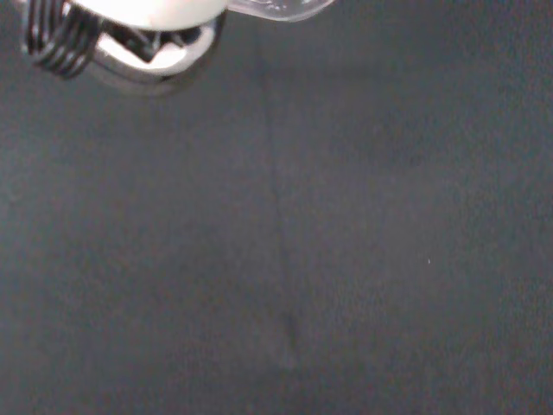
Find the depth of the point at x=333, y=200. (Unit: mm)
approx. 276 millimeters
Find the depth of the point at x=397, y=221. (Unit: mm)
approx. 268 millimeters
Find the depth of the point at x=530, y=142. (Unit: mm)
approx. 299 millimeters
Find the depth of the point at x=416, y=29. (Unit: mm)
approx. 354 millimeters
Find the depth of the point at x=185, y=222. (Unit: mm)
approx. 268 millimeters
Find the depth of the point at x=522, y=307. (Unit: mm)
approx. 243 millimeters
